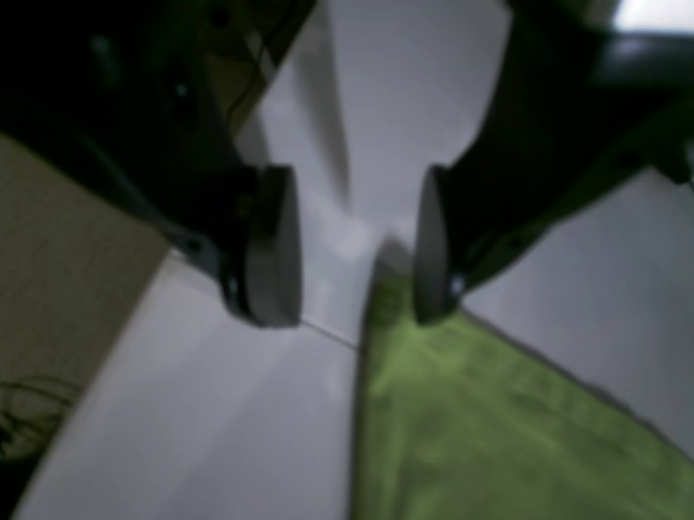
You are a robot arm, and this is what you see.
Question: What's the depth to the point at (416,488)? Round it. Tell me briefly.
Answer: I'd say 13 cm.

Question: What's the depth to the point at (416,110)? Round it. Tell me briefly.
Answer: I'd say 20 cm.

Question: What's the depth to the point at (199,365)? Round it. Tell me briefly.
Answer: I'd say 10 cm.

